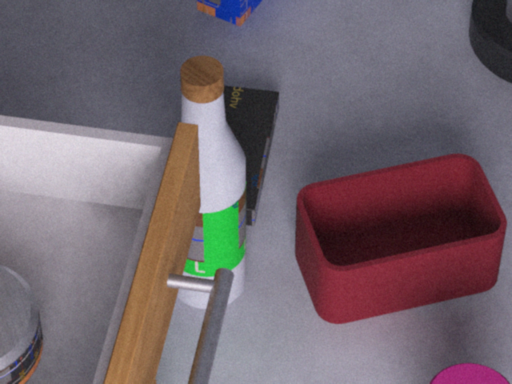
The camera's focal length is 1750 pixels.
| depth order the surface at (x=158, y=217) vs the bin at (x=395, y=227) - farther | The bin at (x=395, y=227) |
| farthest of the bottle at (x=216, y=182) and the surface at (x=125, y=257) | The bottle at (x=216, y=182) |
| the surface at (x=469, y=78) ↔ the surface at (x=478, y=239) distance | 0.25 meters |
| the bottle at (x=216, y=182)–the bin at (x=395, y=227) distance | 0.21 meters |
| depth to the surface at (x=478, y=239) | 1.32 meters |
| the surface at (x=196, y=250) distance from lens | 1.31 meters |
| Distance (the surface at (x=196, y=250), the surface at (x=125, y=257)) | 0.27 meters |
